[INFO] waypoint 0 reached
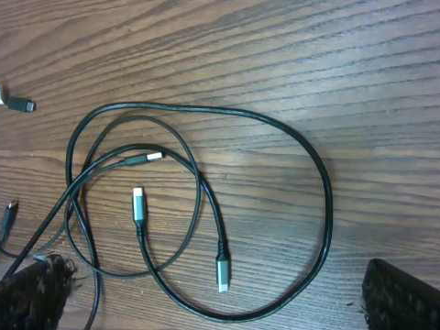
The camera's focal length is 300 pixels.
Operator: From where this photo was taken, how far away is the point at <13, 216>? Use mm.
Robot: 318mm
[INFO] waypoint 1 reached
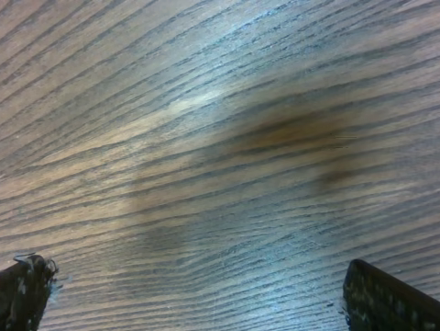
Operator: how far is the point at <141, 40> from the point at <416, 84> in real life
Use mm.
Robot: 114mm
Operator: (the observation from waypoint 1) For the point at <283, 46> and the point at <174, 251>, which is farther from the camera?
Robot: the point at <174, 251>
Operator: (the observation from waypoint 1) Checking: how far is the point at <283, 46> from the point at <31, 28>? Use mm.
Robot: 118mm
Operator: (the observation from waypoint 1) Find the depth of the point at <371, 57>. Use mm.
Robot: 118mm
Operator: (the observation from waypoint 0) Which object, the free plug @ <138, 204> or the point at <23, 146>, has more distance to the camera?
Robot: the point at <23, 146>
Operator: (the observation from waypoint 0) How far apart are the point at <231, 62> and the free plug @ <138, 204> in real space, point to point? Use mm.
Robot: 142mm
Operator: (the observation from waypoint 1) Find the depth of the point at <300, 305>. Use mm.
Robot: 147mm
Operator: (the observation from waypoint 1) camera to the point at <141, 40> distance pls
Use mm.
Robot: 130mm
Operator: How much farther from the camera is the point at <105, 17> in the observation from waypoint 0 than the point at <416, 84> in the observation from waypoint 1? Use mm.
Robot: 135mm
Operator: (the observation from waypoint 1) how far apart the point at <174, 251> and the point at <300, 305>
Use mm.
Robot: 67mm
